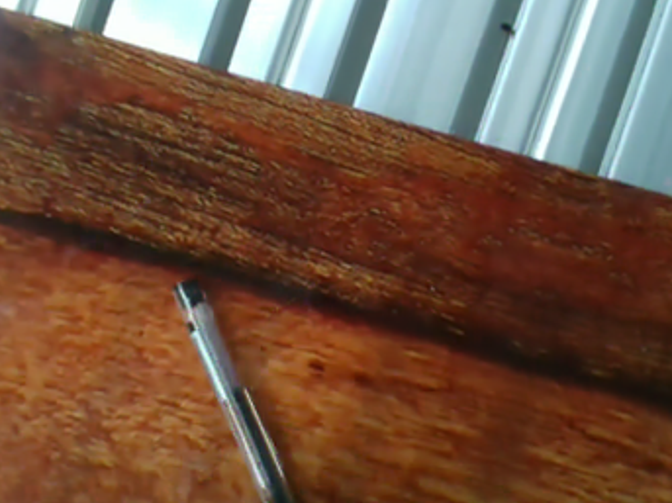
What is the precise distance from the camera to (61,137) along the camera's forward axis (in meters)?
0.267

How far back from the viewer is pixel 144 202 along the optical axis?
0.266 meters

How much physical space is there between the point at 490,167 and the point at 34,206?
0.138 metres

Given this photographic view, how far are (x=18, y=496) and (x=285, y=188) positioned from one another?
0.400ft

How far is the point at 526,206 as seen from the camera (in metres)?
0.266

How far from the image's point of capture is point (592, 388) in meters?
0.264

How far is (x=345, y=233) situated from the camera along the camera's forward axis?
26.6cm

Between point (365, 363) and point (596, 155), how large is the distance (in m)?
0.093

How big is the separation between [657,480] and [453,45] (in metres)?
0.143

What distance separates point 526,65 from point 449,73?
0.023 meters

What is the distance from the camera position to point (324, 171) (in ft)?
0.876

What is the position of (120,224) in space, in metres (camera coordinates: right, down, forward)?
(-0.065, -0.008, 0.266)

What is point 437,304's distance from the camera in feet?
0.869

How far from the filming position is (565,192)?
0.266 m

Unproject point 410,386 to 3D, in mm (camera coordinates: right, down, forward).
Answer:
(22, 40, 263)

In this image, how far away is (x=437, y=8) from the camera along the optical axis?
0.272 meters

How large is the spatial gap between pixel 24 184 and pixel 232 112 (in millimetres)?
66

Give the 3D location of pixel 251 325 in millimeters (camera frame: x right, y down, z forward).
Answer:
(-25, 22, 264)
